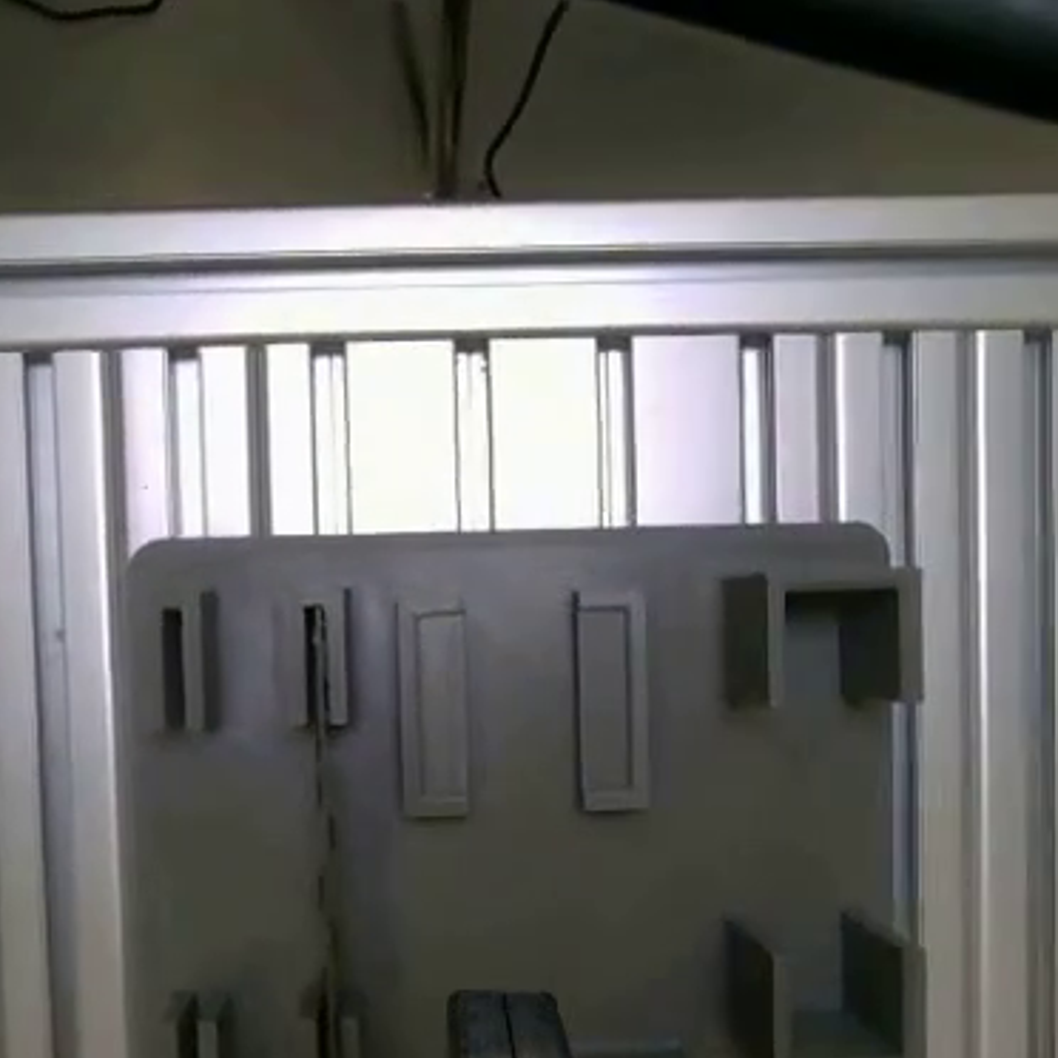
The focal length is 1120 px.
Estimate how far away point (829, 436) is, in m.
0.314
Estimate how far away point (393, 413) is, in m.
0.310
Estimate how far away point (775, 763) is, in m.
0.307
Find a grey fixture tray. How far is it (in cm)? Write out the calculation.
Pixel: (612, 743)
Edges: (131, 836), (893, 828)
Span in pixels = sqrt((893 - 131)^2 + (836 - 828)^2) = 762 px
Real span: about 21.0 cm
Distance from the camera = focal length * real span / span in pixels = 1120 * 21.0 / 762 = 30.9 cm
